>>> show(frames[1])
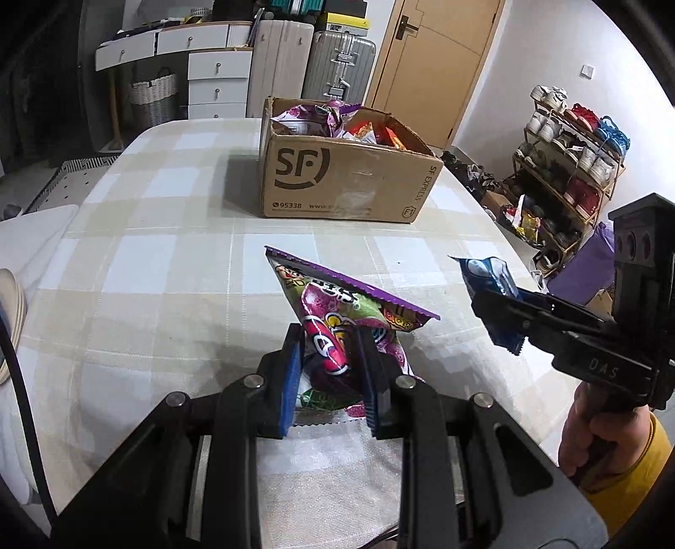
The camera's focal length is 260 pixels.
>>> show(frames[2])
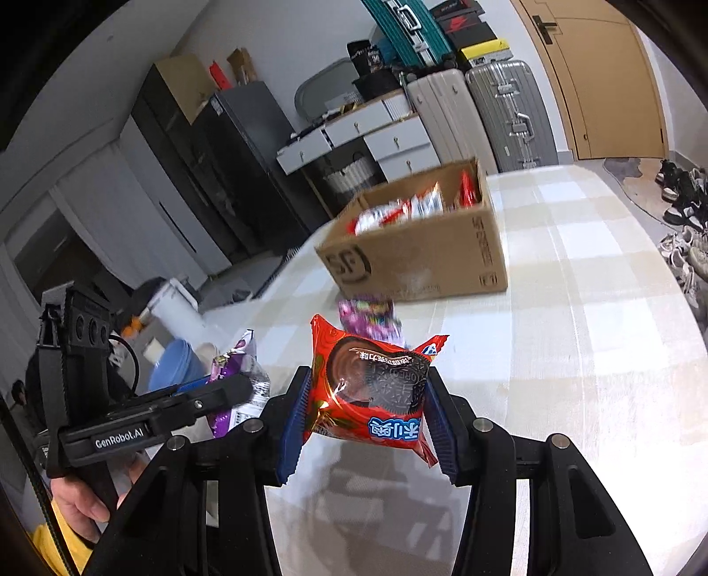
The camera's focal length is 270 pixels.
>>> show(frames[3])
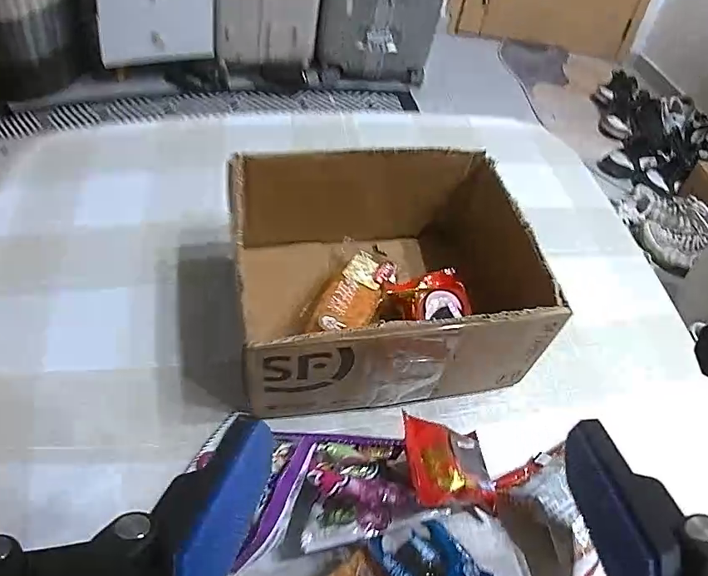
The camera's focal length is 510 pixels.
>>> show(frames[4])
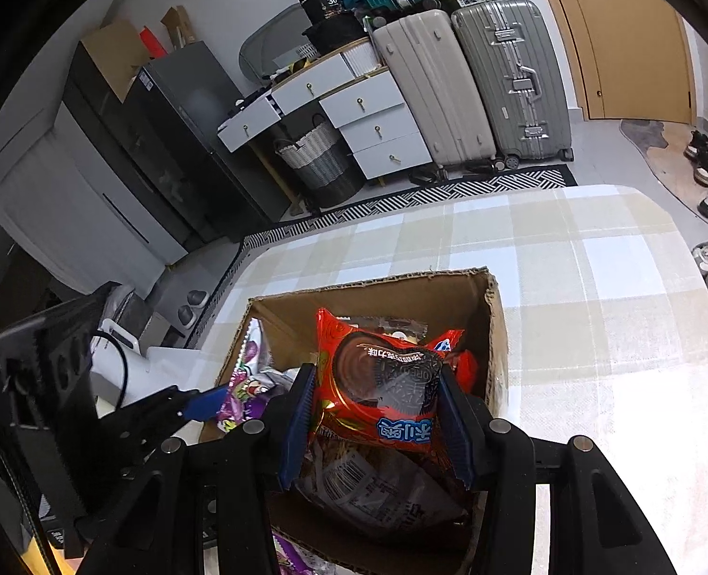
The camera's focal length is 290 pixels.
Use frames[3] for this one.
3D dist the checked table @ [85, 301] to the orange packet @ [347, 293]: 24.7 cm
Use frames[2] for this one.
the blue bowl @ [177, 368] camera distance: 50.8 cm
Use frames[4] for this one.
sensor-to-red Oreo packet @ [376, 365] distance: 12.3 cm
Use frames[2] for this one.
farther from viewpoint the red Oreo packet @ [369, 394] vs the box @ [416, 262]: The box
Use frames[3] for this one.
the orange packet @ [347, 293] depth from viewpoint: 42.7 cm
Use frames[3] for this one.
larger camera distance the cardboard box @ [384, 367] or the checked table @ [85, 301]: The checked table
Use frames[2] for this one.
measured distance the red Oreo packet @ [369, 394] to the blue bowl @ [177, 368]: 59.7 cm
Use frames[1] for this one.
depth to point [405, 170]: 30.2 cm
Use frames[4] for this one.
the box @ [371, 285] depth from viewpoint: 19.5 cm
